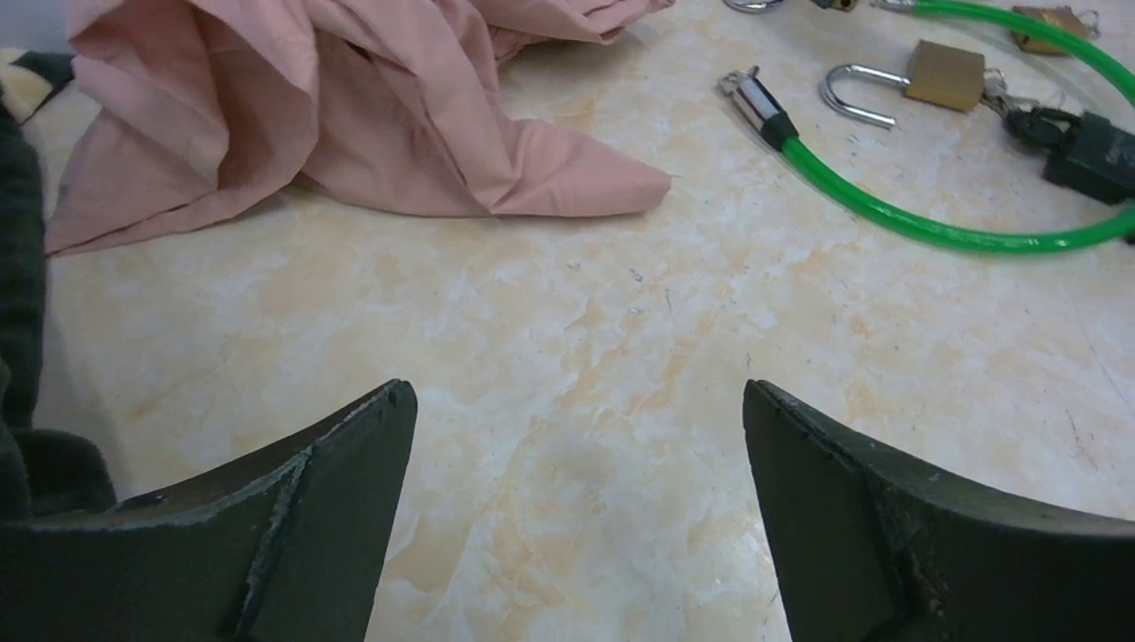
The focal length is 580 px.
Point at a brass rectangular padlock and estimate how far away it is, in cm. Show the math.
Pixel: (948, 70)
Endpoints: (909, 67), (983, 85)
Span in the image = sqrt((983 - 909)^2 + (85 - 67)^2) = 76 px
Actual span: about 5.4 cm
Distance = focal length * actual span / span in the image = 580 * 5.4 / 76 = 41.2 cm
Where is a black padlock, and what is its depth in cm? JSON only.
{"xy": [1090, 166], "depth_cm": 37.5}
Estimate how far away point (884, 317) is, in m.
0.333
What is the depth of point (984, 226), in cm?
37.4
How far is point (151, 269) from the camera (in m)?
0.340
